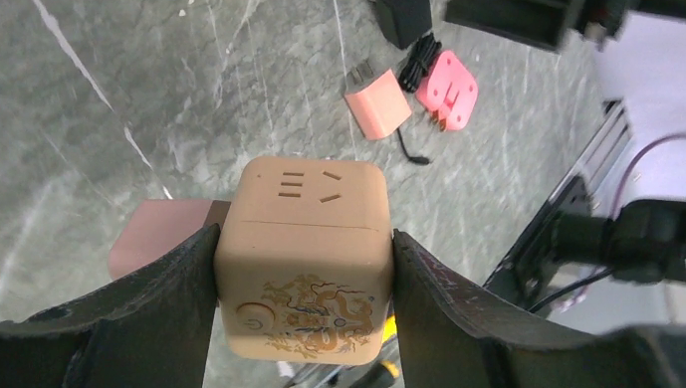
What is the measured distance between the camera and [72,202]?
22.9 centimetres

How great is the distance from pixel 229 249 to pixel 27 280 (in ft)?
0.522

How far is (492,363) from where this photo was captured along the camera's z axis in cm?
6.2

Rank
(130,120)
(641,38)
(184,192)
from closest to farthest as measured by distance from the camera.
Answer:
(130,120) < (184,192) < (641,38)

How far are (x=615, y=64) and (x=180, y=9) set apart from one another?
645 millimetres

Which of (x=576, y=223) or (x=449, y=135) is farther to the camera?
(x=576, y=223)

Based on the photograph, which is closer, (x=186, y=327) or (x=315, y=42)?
(x=186, y=327)

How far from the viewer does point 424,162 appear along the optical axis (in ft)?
1.315

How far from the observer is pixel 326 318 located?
14.1 cm

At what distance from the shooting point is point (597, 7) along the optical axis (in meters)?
0.248

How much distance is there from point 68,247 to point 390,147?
0.254 m

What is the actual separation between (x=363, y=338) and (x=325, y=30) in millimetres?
255

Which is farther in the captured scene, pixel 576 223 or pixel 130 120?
pixel 576 223

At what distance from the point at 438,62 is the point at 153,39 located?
24.4 centimetres

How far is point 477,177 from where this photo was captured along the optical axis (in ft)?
1.506

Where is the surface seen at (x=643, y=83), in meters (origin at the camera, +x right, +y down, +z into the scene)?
(0.452, -0.167, 0.656)

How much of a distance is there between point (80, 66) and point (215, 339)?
0.187 m

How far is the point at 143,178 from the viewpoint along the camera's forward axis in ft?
0.826

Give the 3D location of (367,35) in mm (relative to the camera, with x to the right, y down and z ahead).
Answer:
(20, -133, 357)

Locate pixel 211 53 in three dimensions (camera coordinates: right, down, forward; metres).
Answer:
(-0.086, -0.092, 0.274)

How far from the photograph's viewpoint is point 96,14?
0.231 metres

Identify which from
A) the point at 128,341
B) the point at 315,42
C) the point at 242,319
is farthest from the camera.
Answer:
the point at 315,42

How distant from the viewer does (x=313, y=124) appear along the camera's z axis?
0.326 meters
